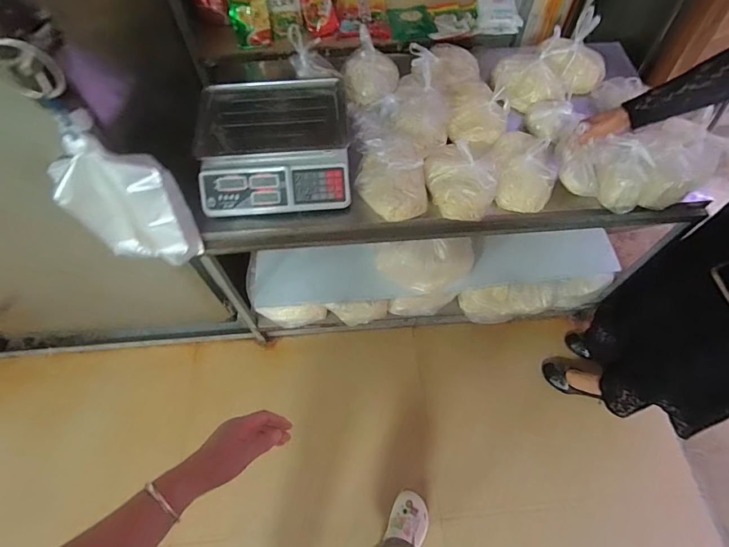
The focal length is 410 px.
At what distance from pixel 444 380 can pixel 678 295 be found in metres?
0.725

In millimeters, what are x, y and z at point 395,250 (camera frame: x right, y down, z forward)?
(85, -63, 1121)

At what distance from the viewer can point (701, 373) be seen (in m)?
1.026

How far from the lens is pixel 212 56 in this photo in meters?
1.208

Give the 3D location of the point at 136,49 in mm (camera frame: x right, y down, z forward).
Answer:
(-549, -537, 977)

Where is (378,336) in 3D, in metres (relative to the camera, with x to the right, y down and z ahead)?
(0.050, 0.228, 1.466)

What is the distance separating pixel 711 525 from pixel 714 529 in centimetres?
1.2

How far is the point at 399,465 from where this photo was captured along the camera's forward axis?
1299 millimetres

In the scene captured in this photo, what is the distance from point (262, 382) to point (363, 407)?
0.396 metres

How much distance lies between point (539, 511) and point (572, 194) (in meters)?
0.944

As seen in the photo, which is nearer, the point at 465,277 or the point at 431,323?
the point at 465,277

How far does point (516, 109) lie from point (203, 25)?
945 mm

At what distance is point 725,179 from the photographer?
1810 millimetres

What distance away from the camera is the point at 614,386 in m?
1.211

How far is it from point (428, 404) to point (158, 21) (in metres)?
1.361

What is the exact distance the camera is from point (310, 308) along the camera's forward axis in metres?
1.311

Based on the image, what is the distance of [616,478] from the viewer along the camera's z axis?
1.211 metres

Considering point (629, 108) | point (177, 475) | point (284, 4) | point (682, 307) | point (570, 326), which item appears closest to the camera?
point (177, 475)

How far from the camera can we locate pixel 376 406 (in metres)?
1.381

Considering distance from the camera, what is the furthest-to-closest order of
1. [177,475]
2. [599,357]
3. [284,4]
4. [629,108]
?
[599,357], [284,4], [629,108], [177,475]

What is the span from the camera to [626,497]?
3.897 ft

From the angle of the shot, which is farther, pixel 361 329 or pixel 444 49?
pixel 361 329

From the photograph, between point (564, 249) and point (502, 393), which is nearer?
point (564, 249)
